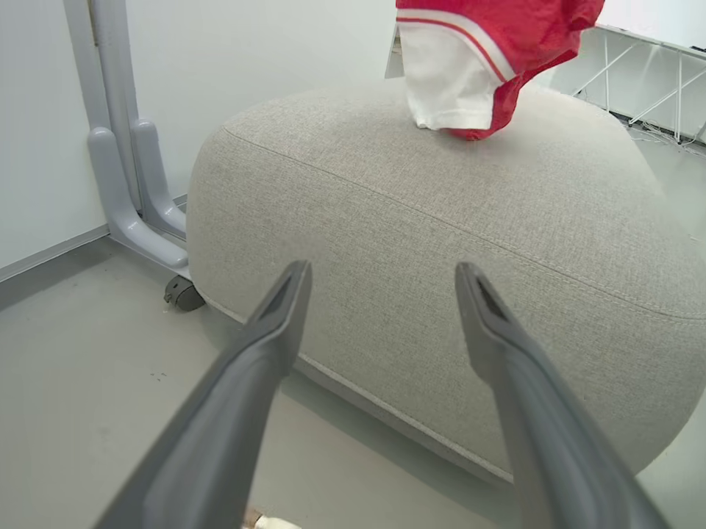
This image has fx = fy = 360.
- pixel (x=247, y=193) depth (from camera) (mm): 349
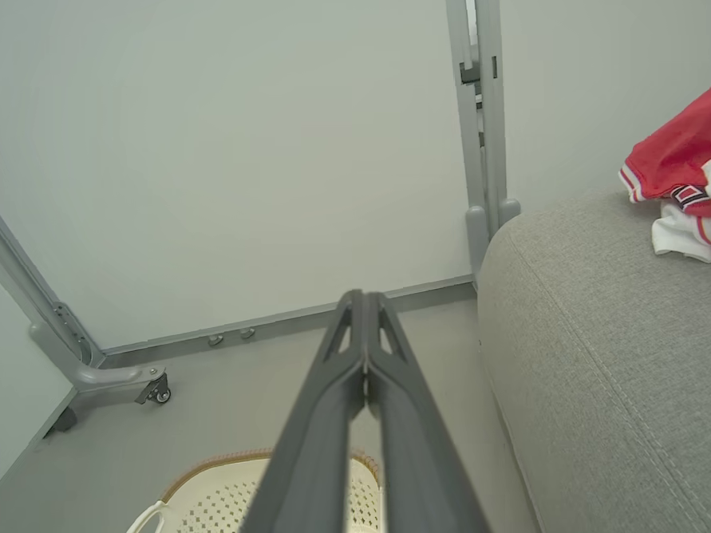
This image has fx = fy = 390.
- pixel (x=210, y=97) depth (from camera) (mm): 665
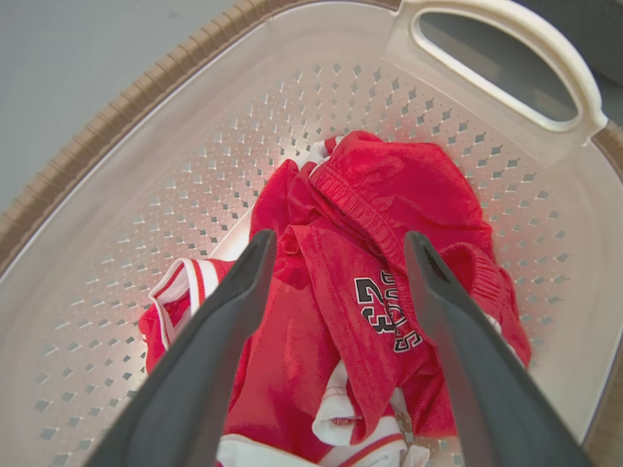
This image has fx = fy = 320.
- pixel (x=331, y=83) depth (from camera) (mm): 189
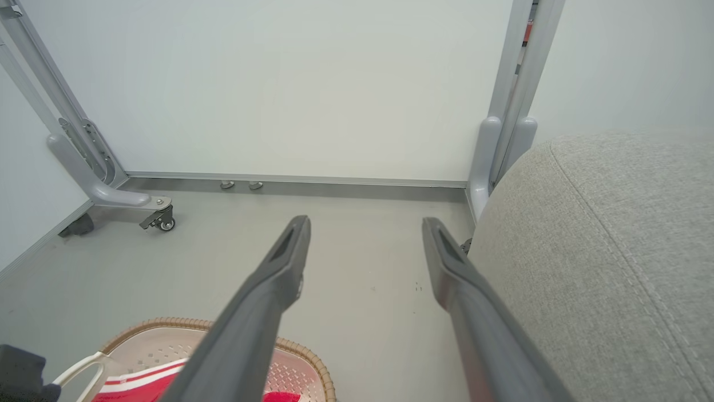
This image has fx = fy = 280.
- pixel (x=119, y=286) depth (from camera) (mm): 556
